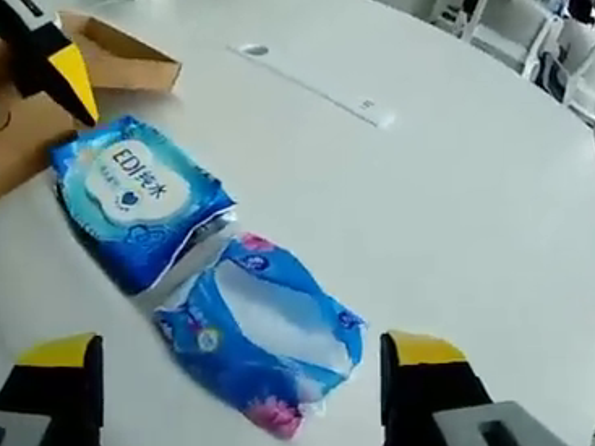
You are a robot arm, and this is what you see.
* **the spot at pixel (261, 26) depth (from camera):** 23.2 inches
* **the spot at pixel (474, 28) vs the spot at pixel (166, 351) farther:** the spot at pixel (474, 28)
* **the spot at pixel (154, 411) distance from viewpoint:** 7.9 inches
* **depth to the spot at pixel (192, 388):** 8.5 inches
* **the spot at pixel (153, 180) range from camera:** 10.8 inches
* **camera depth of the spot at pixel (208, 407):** 8.3 inches
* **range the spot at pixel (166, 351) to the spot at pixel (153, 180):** 5.7 inches
